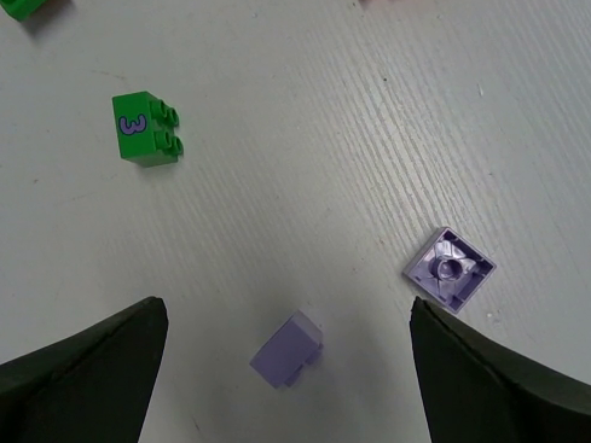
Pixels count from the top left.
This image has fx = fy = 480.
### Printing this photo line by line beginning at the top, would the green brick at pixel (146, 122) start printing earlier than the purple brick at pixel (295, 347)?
Yes

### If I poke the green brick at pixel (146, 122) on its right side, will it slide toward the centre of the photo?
No

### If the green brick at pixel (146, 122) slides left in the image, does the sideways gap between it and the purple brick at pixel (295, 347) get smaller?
No

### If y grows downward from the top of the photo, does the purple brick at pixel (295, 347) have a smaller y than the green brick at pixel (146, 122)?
No

